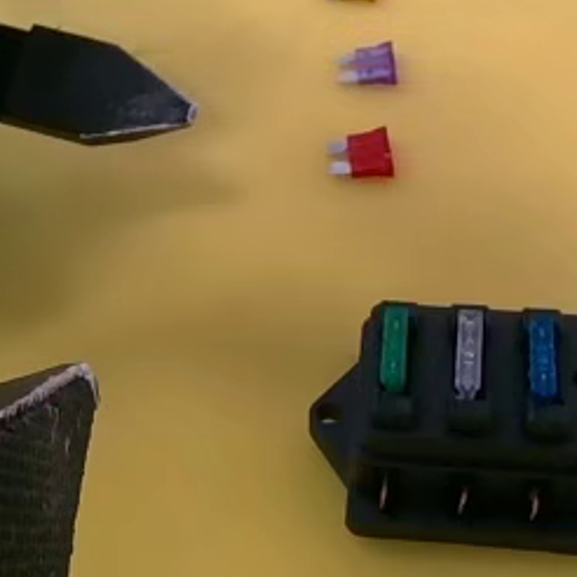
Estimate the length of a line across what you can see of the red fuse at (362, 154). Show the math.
True size ≈ 1.7 cm
Edges: (332, 159), (390, 151)
Apparent size = sqrt((390 - 332)^2 + (159 - 151)^2) = 59 px
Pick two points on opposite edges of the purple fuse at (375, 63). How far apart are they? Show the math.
True size ≈ 1.9 cm
Edges: (338, 63), (397, 63)
Apparent size = 397 - 338 = 59 px
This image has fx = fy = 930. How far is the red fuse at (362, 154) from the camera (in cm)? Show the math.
Distance from the camera = focal length * true size / apparent size = 930 * 1.7 / 59 = 26.8 cm
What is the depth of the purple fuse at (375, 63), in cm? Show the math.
Distance from the camera = focal length * true size / apparent size = 930 * 1.9 / 59 = 29.9 cm
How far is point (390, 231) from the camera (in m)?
0.247
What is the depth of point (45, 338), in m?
0.225
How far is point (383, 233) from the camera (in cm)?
24.7
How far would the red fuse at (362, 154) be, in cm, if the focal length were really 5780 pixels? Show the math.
Distance from the camera = focal length * true size / apparent size = 5780 * 1.7 / 59 = 166.5 cm
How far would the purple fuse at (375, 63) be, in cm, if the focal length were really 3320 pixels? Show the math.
Distance from the camera = focal length * true size / apparent size = 3320 * 1.9 / 59 = 106.9 cm
